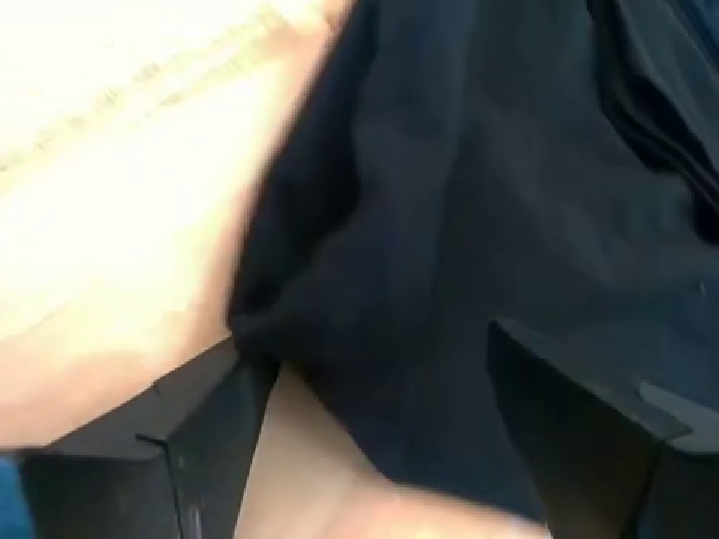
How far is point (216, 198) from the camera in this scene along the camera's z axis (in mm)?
111

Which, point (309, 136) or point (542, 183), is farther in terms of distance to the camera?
point (542, 183)

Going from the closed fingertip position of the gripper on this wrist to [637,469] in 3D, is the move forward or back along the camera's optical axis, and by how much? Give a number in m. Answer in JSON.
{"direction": "back", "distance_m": 0.045}

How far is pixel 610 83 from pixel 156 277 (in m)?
0.24

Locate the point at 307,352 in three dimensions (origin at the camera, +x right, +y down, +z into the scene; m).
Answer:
(-0.012, 0.019, 0.109)

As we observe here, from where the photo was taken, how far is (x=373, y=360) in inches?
4.83

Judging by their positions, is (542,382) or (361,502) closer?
(542,382)

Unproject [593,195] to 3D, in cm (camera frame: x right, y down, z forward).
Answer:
(9.9, -3.1, 21.2)

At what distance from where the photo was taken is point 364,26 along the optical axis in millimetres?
156

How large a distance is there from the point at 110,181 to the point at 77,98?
0.02 metres

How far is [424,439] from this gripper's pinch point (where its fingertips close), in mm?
35

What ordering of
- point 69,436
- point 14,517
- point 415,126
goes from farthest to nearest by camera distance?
point 415,126 → point 69,436 → point 14,517

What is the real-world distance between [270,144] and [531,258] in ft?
0.33

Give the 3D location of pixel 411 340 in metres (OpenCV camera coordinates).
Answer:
(0.014, 0.019, 0.133)

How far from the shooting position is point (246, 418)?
3.51 inches

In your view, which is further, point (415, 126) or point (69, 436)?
point (415, 126)

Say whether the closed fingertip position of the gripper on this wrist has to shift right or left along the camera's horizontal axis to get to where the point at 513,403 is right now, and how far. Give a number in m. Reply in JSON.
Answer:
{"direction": "right", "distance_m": 0.026}

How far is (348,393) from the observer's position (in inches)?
4.66

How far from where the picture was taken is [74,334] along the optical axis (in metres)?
0.09

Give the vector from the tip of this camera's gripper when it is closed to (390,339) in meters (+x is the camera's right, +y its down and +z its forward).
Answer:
(0.005, -0.001, 0.017)

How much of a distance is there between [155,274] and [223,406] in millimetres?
36

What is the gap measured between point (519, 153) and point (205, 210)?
0.425ft

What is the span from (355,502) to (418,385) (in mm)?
35

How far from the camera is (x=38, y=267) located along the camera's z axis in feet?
0.28

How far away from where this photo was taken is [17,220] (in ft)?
0.28

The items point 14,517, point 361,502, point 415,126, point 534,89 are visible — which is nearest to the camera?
point 14,517

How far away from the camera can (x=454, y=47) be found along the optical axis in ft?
0.57
